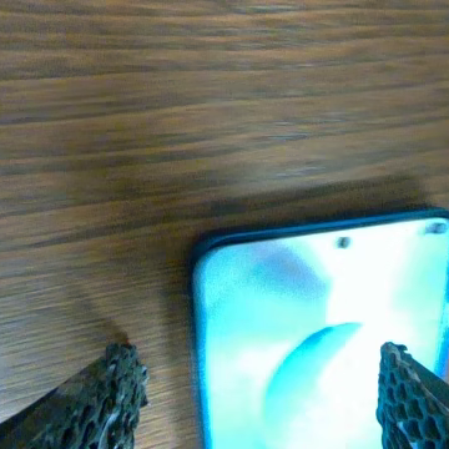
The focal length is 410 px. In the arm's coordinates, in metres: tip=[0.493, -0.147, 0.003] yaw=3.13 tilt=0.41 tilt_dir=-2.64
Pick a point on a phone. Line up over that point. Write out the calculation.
Phone: at (311, 292)
Spot straight below the gripper: (256, 358)
Offset right in the image ≈ 0.014 m
Offset up in the image ≈ 0.016 m
Image right, in the arm's axes = (cos(yaw), sin(yaw)) = (cos(3.13), sin(3.13)) = (-1.000, 0.012)
Image up, in the arm's axes = (-sin(yaw), cos(yaw)) = (-0.012, -1.000)
Move = offset right × image right + offset up × image up = 0.014 × (-1.000, 0.012) + 0.016 × (-0.012, -1.000) = (-0.014, -0.016) m
New position = tip + move = (0.493, -0.147) + (-0.014, -0.016) = (0.479, -0.163) m
Distance to move = √((-0.014)² + (-0.016)²) = 0.021 m
Lined up before the move (within 0.02 m)? 0.021 ≥ 0.02, so no
